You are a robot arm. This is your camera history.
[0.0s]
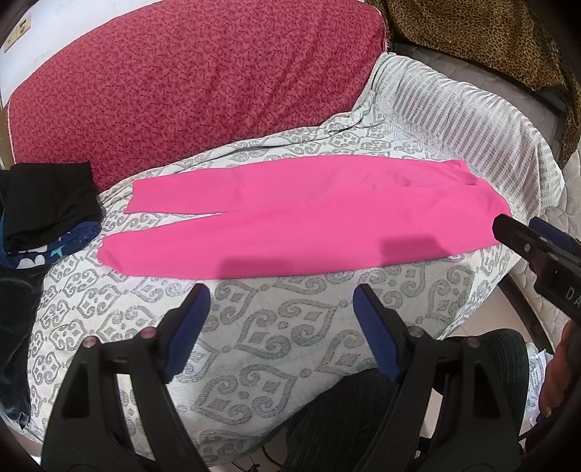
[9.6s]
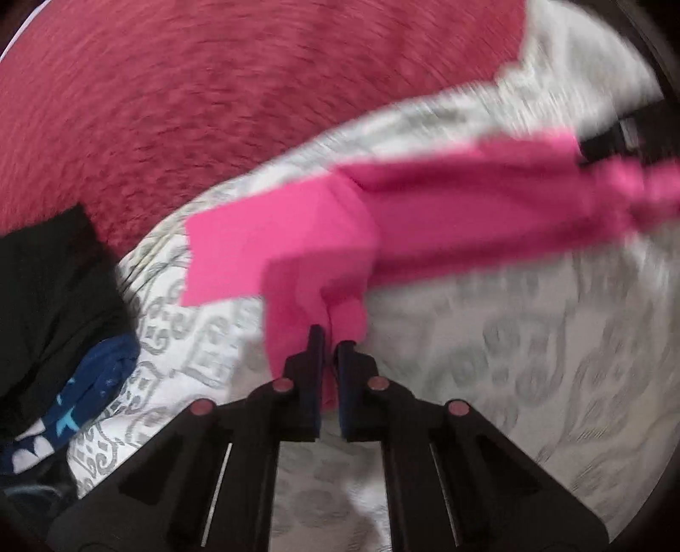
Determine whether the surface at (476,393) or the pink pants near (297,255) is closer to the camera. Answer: The surface at (476,393).
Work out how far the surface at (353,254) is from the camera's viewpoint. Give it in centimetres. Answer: ~17.6 cm.
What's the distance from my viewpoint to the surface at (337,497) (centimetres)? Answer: ~11.0 cm.
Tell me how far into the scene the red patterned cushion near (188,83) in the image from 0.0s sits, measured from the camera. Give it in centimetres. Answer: ~38.4 cm.
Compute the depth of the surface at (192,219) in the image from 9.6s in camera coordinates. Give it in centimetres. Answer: ~25.1 cm.
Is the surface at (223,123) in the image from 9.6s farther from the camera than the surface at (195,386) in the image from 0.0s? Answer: Yes.
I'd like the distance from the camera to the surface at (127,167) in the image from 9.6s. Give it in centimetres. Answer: ~18.7 cm.
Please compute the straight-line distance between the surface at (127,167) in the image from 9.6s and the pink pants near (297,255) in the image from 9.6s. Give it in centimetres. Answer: ~20.3 cm.
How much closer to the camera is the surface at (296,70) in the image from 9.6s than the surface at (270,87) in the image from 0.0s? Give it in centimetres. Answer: 26.2 cm.
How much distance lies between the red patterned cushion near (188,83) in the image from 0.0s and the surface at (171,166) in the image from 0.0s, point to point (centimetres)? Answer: ~19.7 cm.
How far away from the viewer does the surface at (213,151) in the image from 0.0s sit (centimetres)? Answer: ~44.7 cm.
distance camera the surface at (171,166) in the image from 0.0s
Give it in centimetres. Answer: ~42.0 cm.
